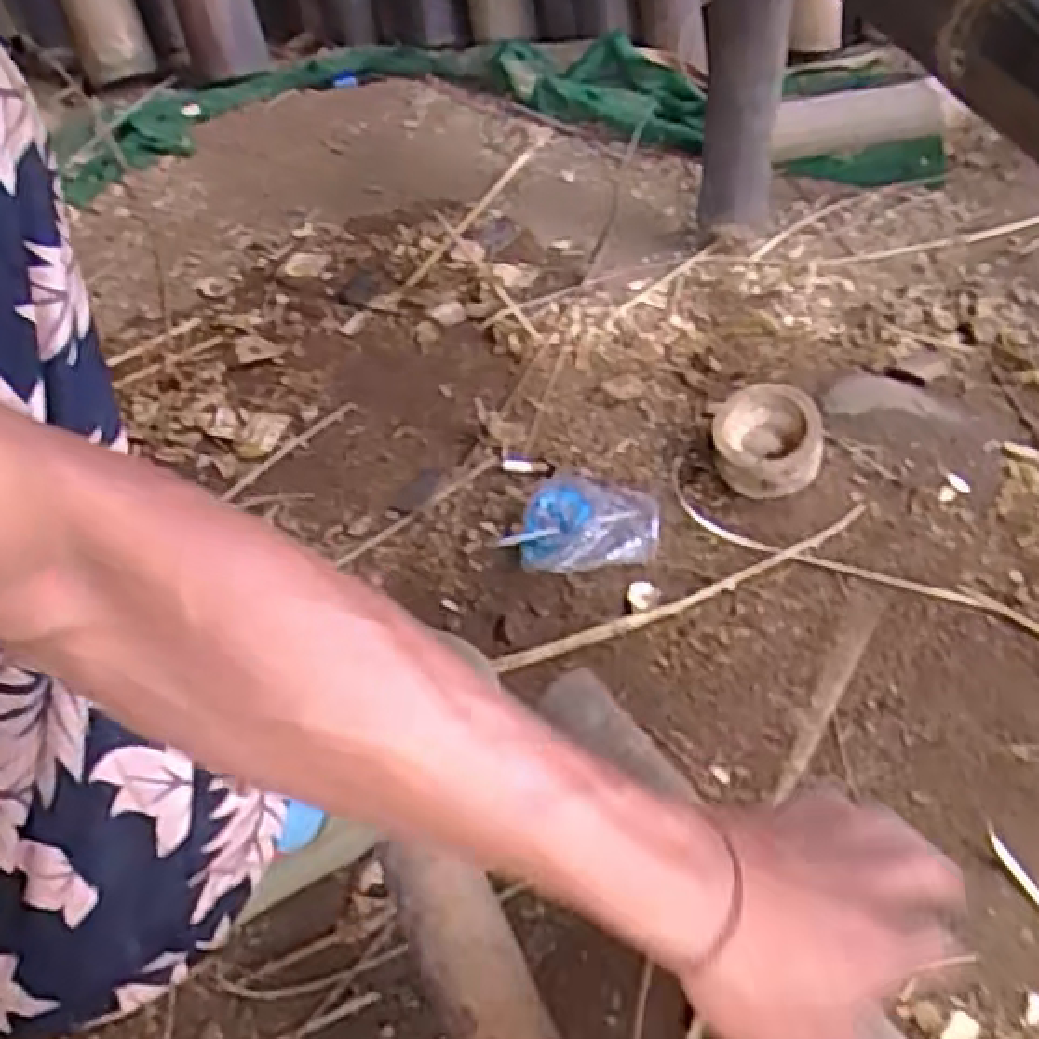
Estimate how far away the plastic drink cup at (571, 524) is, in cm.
71.4
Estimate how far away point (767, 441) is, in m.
0.741
